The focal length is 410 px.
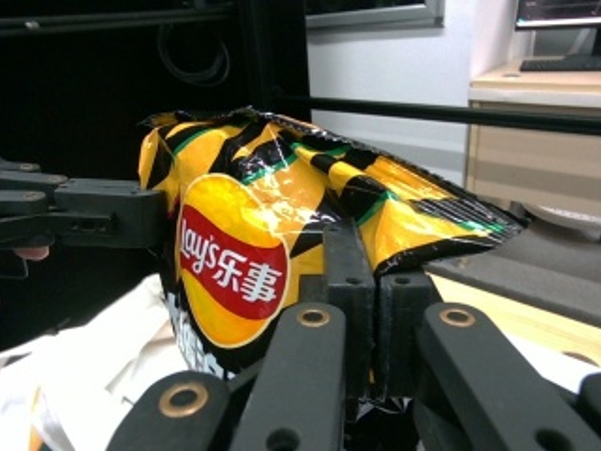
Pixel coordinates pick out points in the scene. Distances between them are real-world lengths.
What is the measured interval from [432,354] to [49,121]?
1418 mm

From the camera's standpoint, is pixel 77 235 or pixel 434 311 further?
pixel 77 235

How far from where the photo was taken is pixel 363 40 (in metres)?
1.513

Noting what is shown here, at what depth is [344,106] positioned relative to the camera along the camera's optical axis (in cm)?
139.8

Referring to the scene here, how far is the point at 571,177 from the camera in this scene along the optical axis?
127.8cm

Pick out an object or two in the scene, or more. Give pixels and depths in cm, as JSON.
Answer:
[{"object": "chip bag", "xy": [303, 217], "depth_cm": 12.5}]

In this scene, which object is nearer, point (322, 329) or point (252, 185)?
point (322, 329)

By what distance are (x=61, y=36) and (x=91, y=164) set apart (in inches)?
14.58

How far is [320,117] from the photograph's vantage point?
178.8 cm

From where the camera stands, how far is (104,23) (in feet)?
3.882

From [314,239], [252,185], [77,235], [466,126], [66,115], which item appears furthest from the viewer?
[466,126]

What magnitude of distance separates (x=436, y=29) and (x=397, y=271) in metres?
1.469

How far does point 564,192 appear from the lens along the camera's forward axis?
1.312 metres

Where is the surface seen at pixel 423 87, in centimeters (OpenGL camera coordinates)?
(44.5, 49.7, -144.3)

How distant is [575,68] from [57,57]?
1609 millimetres

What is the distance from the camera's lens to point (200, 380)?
6.1cm

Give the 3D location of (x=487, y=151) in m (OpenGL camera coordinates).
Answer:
(0.672, 0.266, -1.423)

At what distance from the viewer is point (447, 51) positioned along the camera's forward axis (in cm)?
133.9
